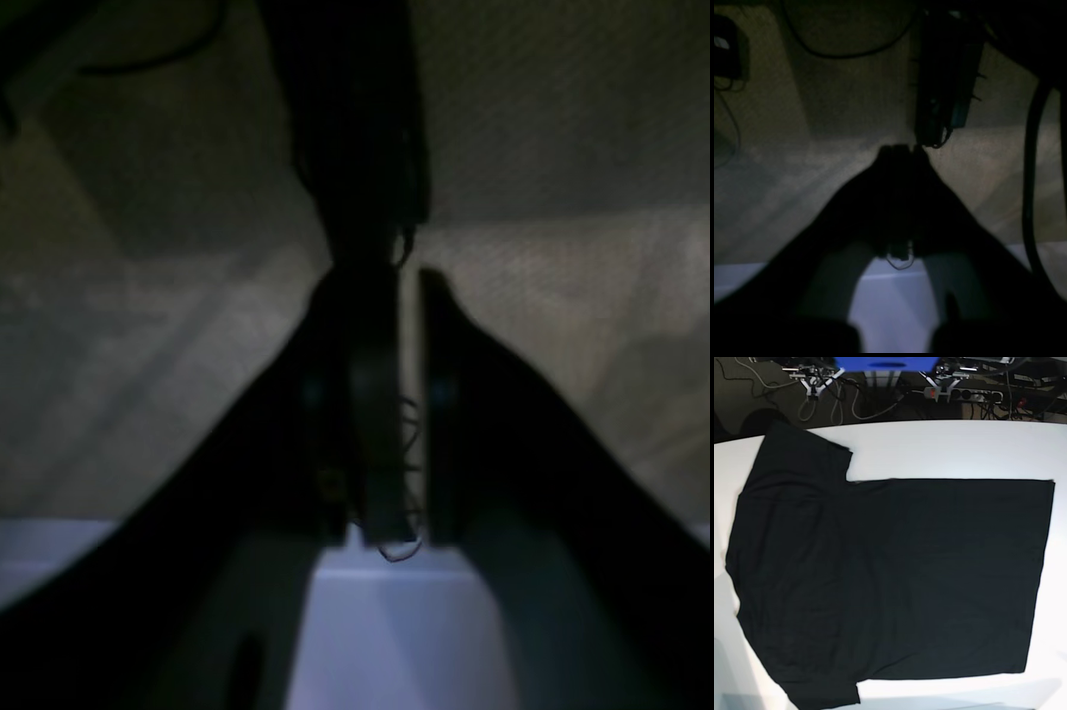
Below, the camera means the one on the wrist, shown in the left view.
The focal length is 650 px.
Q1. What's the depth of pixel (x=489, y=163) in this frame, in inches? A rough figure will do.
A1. 25 in.

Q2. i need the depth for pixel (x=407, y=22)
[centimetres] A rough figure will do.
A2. 55 cm.

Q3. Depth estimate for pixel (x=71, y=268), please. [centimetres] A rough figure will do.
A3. 83 cm.

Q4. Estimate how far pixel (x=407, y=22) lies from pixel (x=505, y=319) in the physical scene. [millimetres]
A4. 365 mm.

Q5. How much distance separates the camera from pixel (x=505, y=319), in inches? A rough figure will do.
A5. 31 in.

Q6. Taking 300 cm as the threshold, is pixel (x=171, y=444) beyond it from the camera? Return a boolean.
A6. False

